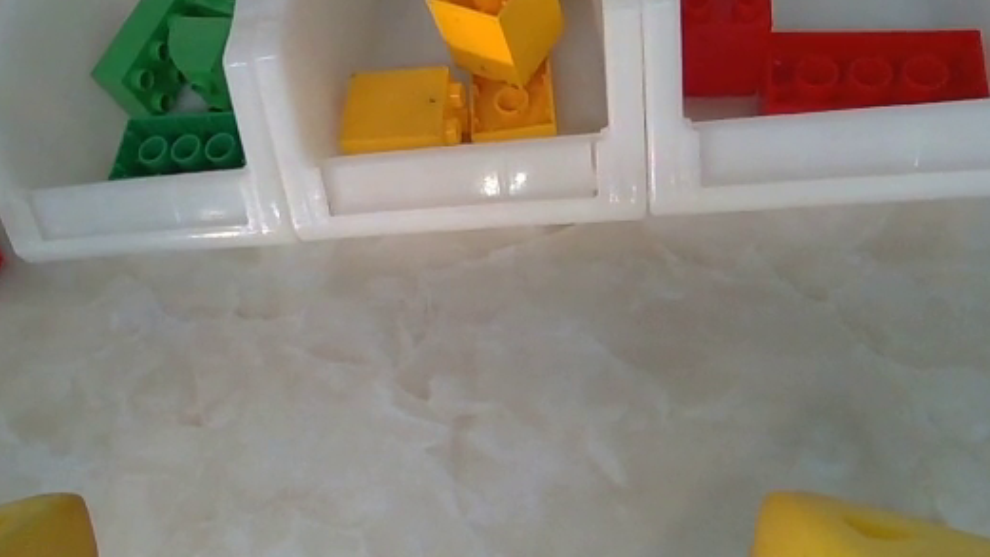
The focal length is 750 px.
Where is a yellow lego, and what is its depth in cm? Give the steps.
Position in the image: (396, 109)
Edges: (343, 114), (465, 104)
Size in the image = √((465 - 343)² + (114 - 104)²) = 122 px
Real size ≈ 4.5 cm
Distance = focal length · real size / size in the image = 750 · 4.5 / 122 = 27.7 cm
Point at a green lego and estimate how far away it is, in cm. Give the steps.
Position in the image: (198, 37)
Edges: (198, 93), (199, 17)
Size in the image = √((199 - 198)² + (93 - 17)²) = 76 px
Real size ≈ 3.3 cm
Distance = focal length · real size / size in the image = 750 · 3.3 / 76 = 32.6 cm
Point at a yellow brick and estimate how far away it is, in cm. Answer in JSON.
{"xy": [493, 4], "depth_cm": 25.9}
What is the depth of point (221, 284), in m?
0.30
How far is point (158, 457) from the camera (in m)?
0.27
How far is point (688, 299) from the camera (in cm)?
25.1
